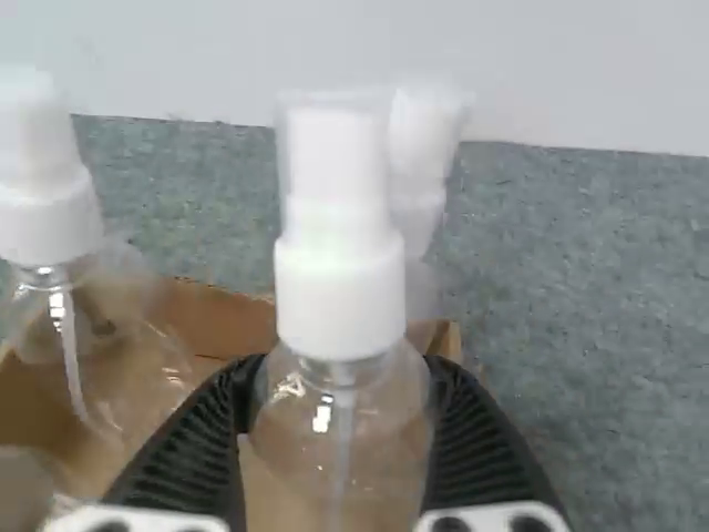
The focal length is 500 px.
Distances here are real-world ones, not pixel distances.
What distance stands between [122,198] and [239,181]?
0.089 meters

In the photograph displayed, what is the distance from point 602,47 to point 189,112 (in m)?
0.339

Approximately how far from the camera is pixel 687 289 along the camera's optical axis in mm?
298

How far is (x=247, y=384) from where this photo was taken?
114 millimetres

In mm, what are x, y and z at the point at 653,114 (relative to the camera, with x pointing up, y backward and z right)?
(122, -403, 232)

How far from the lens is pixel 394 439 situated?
0.111 metres

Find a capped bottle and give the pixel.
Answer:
[338,334]

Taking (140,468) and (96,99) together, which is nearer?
(140,468)

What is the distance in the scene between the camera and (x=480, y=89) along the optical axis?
406mm

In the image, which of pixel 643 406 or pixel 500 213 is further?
pixel 500 213

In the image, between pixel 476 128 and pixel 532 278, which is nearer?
pixel 532 278

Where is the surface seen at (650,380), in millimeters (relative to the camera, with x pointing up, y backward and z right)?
(-58, -253, 145)

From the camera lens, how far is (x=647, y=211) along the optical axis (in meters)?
0.344

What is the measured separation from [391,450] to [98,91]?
0.445 metres

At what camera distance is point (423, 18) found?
1.212 feet

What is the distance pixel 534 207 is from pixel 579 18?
5.61 inches

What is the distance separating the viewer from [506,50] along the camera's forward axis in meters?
0.380

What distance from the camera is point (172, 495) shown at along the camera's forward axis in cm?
8.1
